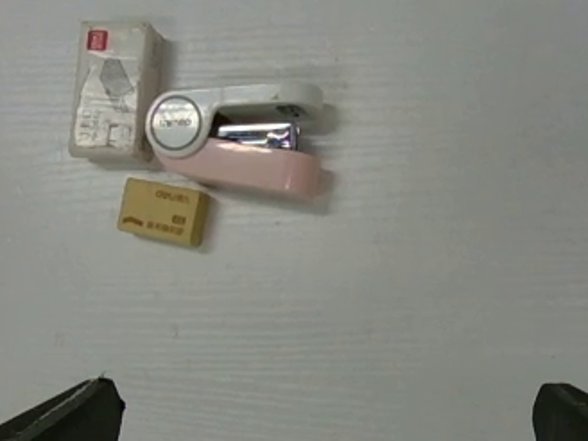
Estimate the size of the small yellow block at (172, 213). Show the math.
Physical size ≈ 3.4 cm
Opposite edges: (123, 204), (206, 220)
Size in pixels = sqrt((206 - 123)^2 + (220 - 204)^2) = 85 px
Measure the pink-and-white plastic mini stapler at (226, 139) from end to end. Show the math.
Physical size ≈ 5.6 cm
Opposite edges: (147, 137), (296, 141)
Size in pixels = sqrt((296 - 147)^2 + (141 - 137)^2) = 149 px
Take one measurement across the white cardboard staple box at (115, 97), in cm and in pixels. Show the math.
Physical size ≈ 5.6 cm
Opposite edges: (109, 160), (123, 20)
Size in pixels = sqrt((123 - 109)^2 + (160 - 20)^2) = 141 px
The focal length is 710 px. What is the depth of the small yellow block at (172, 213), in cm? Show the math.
Depth = focal length * physical size / size in pixels = 710 * 3.4 / 85 = 28.4 cm
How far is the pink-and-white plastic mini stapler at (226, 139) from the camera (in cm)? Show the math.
Depth = focal length * physical size / size in pixels = 710 * 5.6 / 149 = 26.7 cm
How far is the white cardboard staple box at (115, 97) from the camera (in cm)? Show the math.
Depth = focal length * physical size / size in pixels = 710 * 5.6 / 141 = 28.2 cm
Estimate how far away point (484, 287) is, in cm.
26.2
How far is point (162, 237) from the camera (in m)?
0.28
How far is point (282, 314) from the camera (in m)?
0.28
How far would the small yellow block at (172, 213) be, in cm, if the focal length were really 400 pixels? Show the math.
Depth = focal length * physical size / size in pixels = 400 * 3.4 / 85 = 16.0 cm
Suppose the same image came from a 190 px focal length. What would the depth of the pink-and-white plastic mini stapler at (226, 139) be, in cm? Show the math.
Depth = focal length * physical size / size in pixels = 190 * 5.6 / 149 = 7.1 cm
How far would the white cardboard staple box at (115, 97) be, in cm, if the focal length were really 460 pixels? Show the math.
Depth = focal length * physical size / size in pixels = 460 * 5.6 / 141 = 18.3 cm
